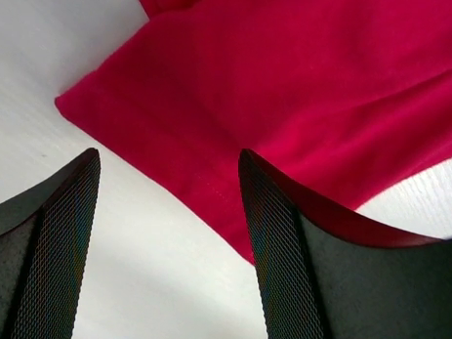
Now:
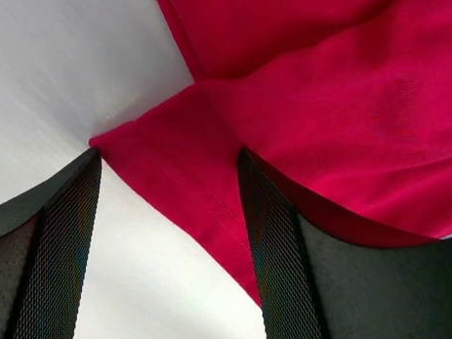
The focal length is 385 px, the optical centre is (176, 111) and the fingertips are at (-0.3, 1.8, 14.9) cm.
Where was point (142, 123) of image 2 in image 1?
[105, 72]
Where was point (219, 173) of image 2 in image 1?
[189, 120]
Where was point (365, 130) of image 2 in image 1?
[329, 60]
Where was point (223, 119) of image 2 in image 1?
[184, 58]
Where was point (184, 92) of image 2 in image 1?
[140, 32]
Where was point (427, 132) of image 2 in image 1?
[390, 57]
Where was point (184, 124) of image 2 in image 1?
[145, 67]
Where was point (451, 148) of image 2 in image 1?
[417, 72]
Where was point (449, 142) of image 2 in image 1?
[414, 66]
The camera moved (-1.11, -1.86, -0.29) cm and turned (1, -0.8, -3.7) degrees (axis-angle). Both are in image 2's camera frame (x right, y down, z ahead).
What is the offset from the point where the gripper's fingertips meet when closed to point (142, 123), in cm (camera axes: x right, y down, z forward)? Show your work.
Same point in image 1: (105, 72)
Lens distortion: small
With the camera's turn undone = (105, 72) rotated by (-1, 0.8, 3.7) degrees = (113, 75)
Disparity in y = 75 − 123 = -48 px
Pixels from centre = 75 − 111 = -36 px
Depth = (focal length × move down − pixels from centre × move ahead) / disparity = (385 × (-1.86) − (-36) × (-0.29)) / (-48) = (-716.1 − 10.44) / (-48) = -726.54 / (-48) = 15.1 cm
Right of the camera = (x − centre x) × depth / focal length = (142 − 176) × 15.1 / 385 = -1.3 cm
Down from the camera = (y − centre y) × depth / focal length = (123 − 111) × 15.1 / 385 = 0.5 cm
Offset = (right, down, depth) − fingertips = (-1.3, 0.5, 15.1) − (-0.3, 1.8, 14.9) = (-1.0, -1.3, 0.2) cm
Between the fingers? maybe
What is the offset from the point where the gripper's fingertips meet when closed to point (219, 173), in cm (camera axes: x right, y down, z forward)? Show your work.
Same point in image 1: (189, 120)
Lens distortion: small
With the camera's turn undone = (189, 120) rotated by (-1, 0.8, 3.7) degrees = (194, 128)
Disparity in y = 128 − 173 = -45 px
Pixels from centre = 128 − 111 = 17 px
Depth = (focal length × move down − pixels from centre × move ahead) / disparity = (385 × (-1.86) − 17 × (-0.29)) / (-45) = (-716.1 − (-4.93)) / (-45) = -711.17 / (-45) = 15.8 cm
Right of the camera = (x − centre x) × depth / focal length = (219 − 176) × 15.8 / 385 = 1.8 cm
Down from the camera = (y − centre y) × depth / focal length = (173 − 111) × 15.8 / 385 = 2.5 cm
Offset = (right, down, depth) − fingertips = (1.8, 2.5, 15.8) − (-0.3, 1.8, 14.9) = (2.1, 0.7, 0.9) cm
Between the fingers? maybe
